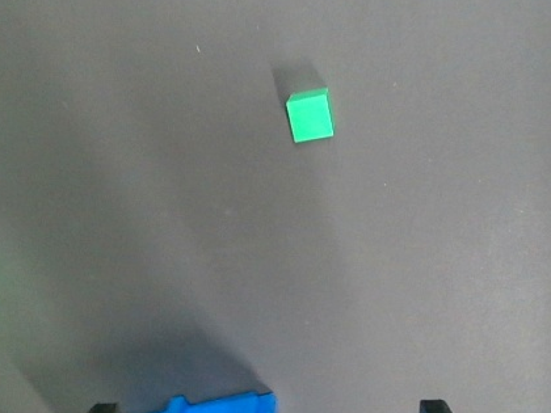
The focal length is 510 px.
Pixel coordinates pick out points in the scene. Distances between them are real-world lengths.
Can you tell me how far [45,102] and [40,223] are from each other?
13.5 cm

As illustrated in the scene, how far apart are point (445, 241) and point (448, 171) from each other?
0.249ft

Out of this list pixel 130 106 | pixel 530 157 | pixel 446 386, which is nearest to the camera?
pixel 530 157

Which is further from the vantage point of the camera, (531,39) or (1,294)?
(1,294)

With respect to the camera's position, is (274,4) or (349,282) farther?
(349,282)

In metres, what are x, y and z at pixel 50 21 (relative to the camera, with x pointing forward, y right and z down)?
(0.479, -0.201, -0.165)

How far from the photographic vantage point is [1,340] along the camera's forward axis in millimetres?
644

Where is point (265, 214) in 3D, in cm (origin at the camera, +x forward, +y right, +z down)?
(52.5, -1.0, 0.9)

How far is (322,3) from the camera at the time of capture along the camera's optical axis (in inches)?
17.31

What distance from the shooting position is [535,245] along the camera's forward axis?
1.628ft

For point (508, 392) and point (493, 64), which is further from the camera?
point (508, 392)

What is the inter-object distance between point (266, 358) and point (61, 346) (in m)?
0.259

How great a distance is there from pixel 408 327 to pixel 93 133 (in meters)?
0.389

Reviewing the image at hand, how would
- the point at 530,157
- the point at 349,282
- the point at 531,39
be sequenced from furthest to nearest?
the point at 349,282, the point at 530,157, the point at 531,39

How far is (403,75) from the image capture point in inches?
17.84

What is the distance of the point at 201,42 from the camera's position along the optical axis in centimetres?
46.7

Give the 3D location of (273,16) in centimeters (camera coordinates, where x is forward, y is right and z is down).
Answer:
(45.0, -0.1, -16.3)

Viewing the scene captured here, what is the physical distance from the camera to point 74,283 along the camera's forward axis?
0.592m

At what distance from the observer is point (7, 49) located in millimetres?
495

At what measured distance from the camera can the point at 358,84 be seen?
0.462 m

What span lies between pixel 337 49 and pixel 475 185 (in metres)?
0.183

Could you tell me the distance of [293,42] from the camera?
456mm

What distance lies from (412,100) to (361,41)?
6.9 centimetres
